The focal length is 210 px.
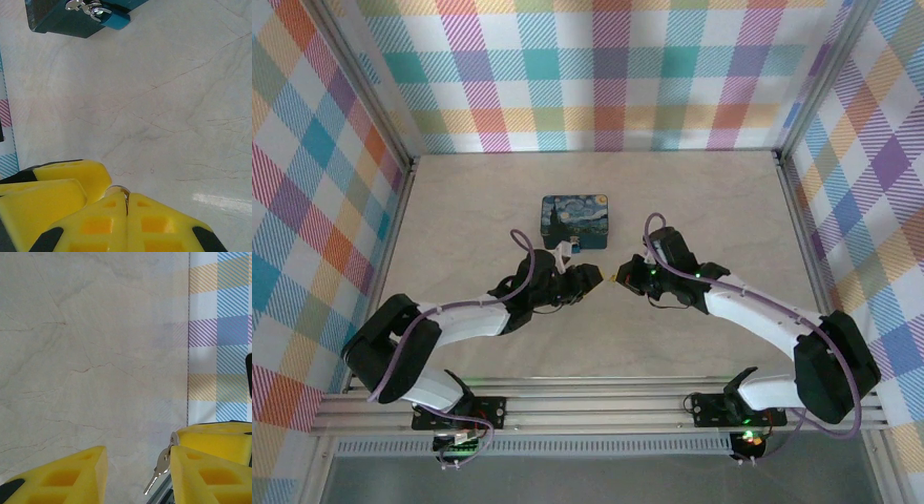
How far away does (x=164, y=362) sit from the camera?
434mm

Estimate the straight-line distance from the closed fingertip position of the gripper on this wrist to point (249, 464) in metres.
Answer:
0.057

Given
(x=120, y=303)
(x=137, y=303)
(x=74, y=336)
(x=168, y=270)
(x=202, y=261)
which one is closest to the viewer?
(x=74, y=336)

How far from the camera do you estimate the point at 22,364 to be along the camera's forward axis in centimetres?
16.3

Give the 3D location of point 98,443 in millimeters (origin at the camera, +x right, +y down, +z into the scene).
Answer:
(-32, 78, 247)

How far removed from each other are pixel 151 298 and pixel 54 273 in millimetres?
225

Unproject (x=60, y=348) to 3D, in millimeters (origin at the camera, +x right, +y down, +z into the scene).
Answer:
(-61, -27, 195)

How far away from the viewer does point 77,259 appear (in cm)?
21.1

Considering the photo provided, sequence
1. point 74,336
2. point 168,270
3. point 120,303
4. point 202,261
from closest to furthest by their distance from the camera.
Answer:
point 74,336 → point 120,303 → point 168,270 → point 202,261

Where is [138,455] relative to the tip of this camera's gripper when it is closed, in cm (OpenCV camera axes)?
(1.5, 9.2, 24.3)

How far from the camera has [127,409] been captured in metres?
0.304

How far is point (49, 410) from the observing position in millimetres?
185

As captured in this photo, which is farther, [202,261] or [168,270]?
[202,261]

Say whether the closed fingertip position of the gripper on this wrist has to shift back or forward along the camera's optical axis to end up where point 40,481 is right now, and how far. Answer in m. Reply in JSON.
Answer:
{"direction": "back", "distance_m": 0.028}

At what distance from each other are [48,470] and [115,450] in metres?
0.219

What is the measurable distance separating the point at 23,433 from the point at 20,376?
44 mm

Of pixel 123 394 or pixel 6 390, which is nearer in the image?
pixel 6 390

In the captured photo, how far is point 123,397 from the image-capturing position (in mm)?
293

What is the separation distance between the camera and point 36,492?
60 mm

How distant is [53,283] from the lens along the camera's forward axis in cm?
18.7

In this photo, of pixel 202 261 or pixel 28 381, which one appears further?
pixel 202 261

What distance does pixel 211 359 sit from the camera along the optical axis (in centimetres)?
64.4

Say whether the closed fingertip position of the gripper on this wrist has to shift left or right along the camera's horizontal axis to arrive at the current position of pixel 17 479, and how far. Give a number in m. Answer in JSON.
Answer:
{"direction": "left", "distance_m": 0.040}

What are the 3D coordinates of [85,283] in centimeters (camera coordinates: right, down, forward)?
(-4.3, -10.1, 22.2)

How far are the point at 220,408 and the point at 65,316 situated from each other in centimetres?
58.1

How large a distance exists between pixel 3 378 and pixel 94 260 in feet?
0.540

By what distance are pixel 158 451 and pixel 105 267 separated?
13.40 inches
